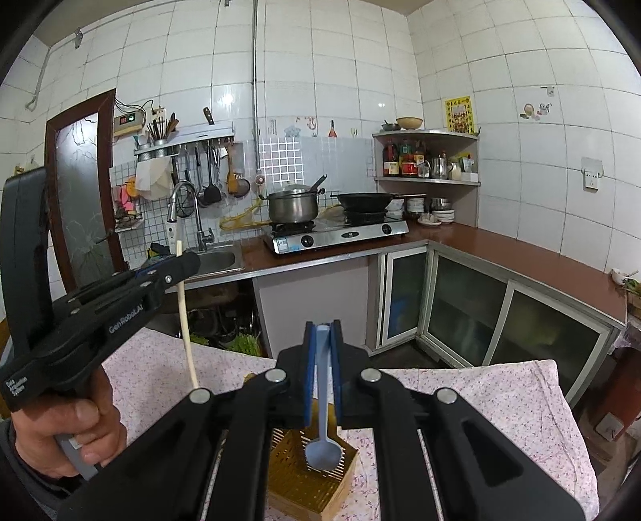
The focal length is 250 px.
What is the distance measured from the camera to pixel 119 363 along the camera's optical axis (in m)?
0.405

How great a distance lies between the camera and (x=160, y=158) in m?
1.011

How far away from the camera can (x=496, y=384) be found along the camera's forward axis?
0.334 m

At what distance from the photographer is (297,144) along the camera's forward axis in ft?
4.602

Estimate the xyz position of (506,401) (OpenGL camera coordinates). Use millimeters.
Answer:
(327, -243, -289)

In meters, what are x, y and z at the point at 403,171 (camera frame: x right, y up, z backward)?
(0.553, 0.621, -1.513)

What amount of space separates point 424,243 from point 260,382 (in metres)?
1.305

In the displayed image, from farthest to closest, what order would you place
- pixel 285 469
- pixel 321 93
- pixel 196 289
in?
pixel 321 93 → pixel 196 289 → pixel 285 469

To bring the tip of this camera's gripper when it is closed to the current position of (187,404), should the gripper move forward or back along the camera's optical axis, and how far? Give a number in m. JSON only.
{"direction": "back", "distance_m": 0.068}

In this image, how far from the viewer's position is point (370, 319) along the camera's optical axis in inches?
52.38

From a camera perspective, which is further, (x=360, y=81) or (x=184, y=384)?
(x=360, y=81)

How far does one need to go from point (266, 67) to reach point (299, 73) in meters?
0.219

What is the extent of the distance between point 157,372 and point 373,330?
1.142 metres

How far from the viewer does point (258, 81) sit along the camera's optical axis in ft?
3.862

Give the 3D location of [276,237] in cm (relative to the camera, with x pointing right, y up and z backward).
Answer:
(-19.1, 11.2, -103.8)

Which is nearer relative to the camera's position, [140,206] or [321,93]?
[140,206]

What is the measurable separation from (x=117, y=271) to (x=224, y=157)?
39.43 inches

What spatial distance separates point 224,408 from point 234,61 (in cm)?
171.8

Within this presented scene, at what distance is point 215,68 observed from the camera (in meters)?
1.048

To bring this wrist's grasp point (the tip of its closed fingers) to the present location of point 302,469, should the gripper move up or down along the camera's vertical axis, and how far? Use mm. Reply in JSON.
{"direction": "down", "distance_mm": 234}

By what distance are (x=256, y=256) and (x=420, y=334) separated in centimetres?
107.7

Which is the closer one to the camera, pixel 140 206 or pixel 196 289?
pixel 196 289

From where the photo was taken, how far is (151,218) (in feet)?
3.946

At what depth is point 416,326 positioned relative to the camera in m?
1.445

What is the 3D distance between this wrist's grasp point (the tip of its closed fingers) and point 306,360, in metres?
0.039

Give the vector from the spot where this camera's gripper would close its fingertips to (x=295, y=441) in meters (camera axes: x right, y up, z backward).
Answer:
(-0.029, -0.159, -0.089)

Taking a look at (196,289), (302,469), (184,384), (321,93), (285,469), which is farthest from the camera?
(321,93)
